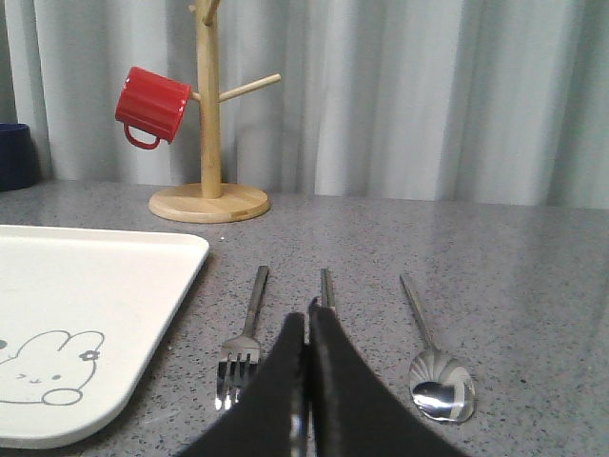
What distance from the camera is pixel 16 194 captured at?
23.66 inches

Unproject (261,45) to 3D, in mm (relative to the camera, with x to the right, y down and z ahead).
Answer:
(-53, -226, 618)

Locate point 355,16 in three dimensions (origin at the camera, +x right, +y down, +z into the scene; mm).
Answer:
(68, -254, 598)

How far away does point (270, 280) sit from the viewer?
40.4 cm

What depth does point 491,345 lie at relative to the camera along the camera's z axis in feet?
1.062

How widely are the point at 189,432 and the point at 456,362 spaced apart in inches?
6.46

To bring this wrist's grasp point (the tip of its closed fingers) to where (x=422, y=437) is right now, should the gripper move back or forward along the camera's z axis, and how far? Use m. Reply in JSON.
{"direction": "back", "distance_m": 0.052}

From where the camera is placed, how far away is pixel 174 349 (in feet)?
0.988

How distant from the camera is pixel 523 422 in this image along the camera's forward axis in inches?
9.99

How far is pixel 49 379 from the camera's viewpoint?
26.7 centimetres

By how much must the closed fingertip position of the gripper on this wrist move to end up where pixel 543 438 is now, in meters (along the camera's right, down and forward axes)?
(0.122, 0.082, 0.126)

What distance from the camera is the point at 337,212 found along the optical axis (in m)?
0.598

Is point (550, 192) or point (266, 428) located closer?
point (266, 428)

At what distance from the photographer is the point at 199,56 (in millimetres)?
542

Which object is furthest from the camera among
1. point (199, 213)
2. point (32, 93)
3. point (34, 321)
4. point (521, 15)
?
point (32, 93)

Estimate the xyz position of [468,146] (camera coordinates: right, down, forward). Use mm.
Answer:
(234, -100, 658)

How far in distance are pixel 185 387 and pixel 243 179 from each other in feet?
1.446

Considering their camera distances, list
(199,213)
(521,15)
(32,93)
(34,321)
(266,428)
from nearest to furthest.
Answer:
(266,428)
(34,321)
(199,213)
(521,15)
(32,93)

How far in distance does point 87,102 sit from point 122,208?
19.9 centimetres

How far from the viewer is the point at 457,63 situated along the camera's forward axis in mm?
609

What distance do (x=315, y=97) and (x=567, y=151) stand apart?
0.357 metres

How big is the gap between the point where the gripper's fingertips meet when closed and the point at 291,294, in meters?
0.266

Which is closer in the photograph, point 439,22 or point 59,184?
point 439,22

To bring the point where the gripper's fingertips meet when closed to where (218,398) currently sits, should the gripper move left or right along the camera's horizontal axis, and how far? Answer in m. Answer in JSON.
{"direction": "left", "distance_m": 0.049}

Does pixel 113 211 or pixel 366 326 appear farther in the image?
pixel 113 211

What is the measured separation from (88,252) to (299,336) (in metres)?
0.391

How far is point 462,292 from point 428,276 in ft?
0.116
